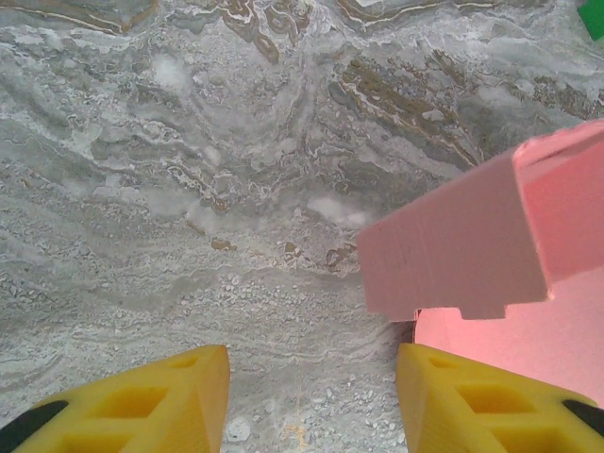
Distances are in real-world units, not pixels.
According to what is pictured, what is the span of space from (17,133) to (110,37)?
2.53 inches

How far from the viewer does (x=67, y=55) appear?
0.564 feet

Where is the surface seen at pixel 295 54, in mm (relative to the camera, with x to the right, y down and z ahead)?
(-6, -100, 213)

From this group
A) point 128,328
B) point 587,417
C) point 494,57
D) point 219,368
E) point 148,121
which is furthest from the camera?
point 494,57

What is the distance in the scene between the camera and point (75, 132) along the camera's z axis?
16.6 centimetres

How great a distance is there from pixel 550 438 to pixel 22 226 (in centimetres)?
18.5

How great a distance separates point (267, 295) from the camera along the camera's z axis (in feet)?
0.585

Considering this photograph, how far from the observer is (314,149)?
204 millimetres

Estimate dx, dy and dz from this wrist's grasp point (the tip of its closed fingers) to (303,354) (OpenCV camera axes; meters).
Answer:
(-0.003, 0.026, 0.085)

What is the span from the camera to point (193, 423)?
0.069 m

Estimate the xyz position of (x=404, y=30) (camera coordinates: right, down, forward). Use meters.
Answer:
(0.065, -0.131, 0.244)

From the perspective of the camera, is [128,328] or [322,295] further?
[322,295]

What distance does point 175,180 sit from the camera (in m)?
0.176

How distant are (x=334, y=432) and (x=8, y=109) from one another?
0.207m

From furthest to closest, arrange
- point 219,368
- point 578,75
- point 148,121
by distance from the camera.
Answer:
point 578,75
point 148,121
point 219,368

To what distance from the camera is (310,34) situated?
0.719ft

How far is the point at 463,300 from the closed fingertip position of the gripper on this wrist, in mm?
55

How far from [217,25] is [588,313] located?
0.291m

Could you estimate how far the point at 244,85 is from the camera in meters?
0.198

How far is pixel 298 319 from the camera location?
18.1 centimetres

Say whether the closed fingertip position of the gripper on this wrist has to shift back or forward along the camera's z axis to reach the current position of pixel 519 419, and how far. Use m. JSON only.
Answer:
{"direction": "back", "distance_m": 0.035}

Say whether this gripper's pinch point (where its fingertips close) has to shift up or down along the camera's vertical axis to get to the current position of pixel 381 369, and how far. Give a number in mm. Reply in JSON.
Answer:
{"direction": "down", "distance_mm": 38}

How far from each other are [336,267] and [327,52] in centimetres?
12.8

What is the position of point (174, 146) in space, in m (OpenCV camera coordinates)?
(-0.064, -0.039, 0.179)

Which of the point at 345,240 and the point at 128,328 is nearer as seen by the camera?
the point at 128,328

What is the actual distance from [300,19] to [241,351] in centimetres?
18.9
